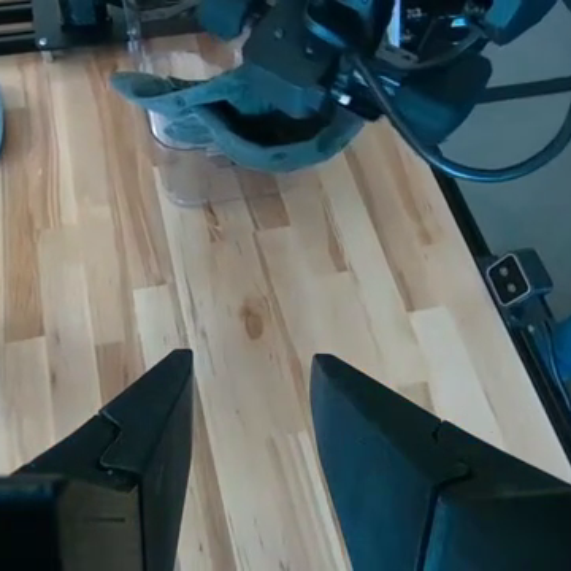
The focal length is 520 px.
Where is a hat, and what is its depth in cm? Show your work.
Location: (219, 116)
Endpoints: (122, 71), (341, 150)
Size in the image = √((341 - 122)² + (150 - 71)²) = 233 px
Actual size ≈ 18.8 cm
Depth = focal length × actual size / size in the image = 520 × 18.8 / 233 = 42.0 cm
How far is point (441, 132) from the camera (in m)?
0.31
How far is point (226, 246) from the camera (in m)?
0.54
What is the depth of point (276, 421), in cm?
46.6
